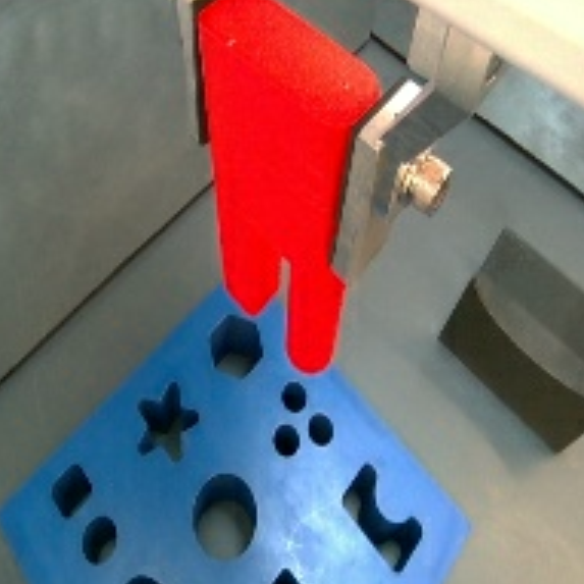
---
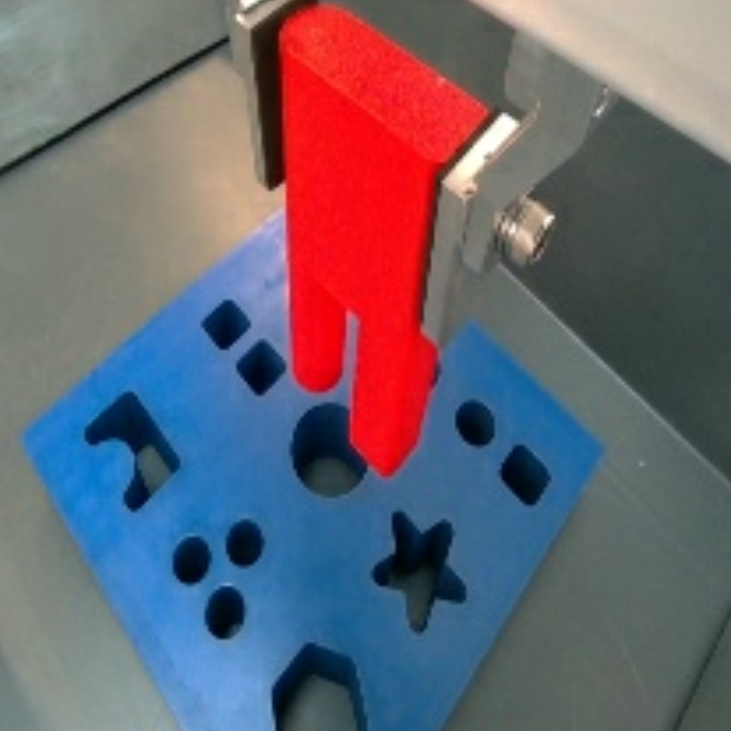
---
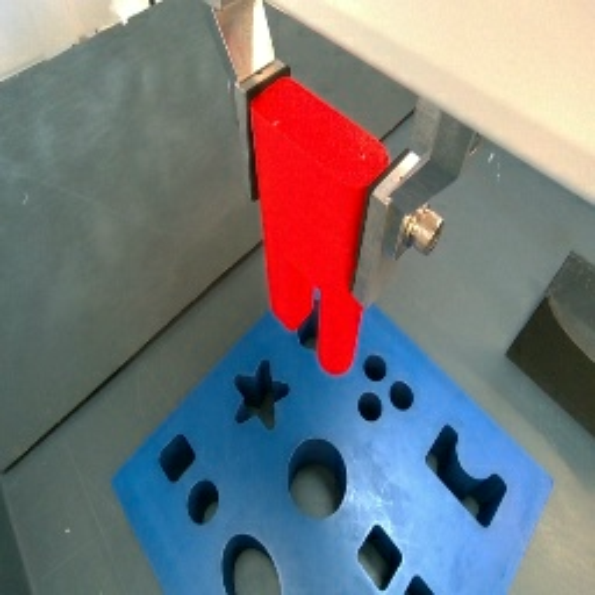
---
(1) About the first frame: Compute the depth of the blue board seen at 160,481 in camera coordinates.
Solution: Roughly 32.3cm.
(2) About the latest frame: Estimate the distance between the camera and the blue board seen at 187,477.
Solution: Roughly 26.3cm.
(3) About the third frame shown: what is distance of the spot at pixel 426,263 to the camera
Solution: Roughly 40.7cm.
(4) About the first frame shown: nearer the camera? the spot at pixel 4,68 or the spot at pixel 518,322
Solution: The spot at pixel 4,68.
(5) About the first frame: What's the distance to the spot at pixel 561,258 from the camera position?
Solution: Roughly 51.5cm.
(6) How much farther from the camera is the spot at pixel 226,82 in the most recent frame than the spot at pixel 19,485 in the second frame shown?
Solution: 6.1cm.
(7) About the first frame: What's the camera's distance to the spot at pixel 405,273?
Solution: Roughly 48.3cm.
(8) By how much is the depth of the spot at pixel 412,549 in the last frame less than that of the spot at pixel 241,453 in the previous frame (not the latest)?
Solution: 5.3cm.
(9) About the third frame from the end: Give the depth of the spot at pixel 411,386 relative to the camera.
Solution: Roughly 43.2cm.
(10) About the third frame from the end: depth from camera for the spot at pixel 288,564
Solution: Roughly 31.2cm.
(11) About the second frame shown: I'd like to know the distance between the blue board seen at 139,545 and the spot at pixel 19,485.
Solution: Roughly 11.6cm.
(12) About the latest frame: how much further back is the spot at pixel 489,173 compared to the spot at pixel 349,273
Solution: Roughly 33.8cm.
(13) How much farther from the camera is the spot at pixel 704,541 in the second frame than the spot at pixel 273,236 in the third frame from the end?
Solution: 19.4cm.
